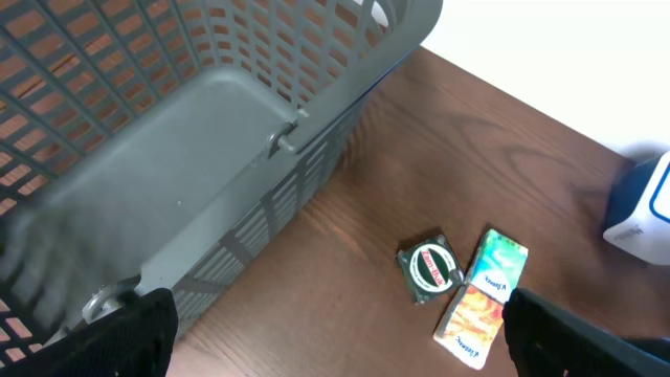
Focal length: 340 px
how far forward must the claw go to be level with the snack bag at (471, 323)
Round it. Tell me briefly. Still 20 cm.
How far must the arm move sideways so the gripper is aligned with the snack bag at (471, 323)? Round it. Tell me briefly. Roughly 15 cm to the right.
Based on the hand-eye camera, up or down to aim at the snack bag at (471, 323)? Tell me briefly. Move down in the image.
